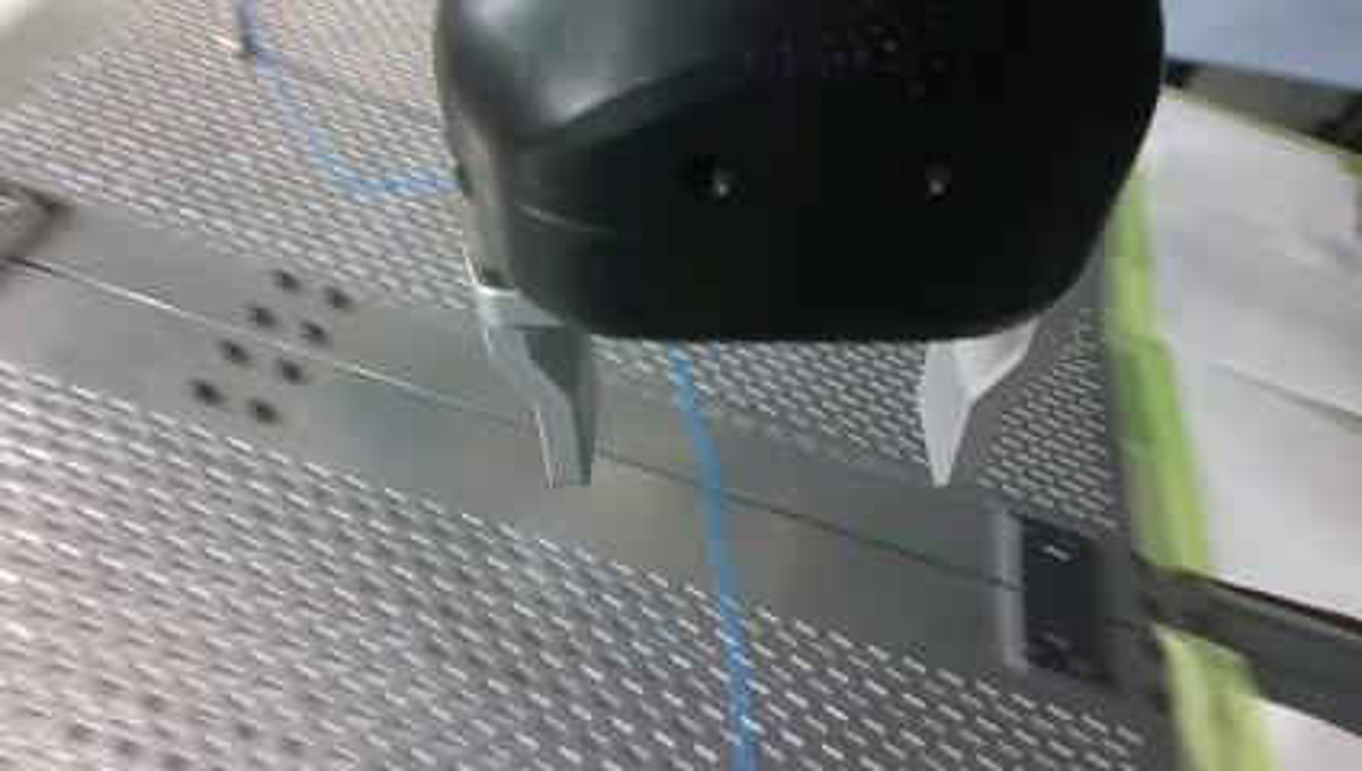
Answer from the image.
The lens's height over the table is forty-four centimetres.
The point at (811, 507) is zero centimetres above the table.
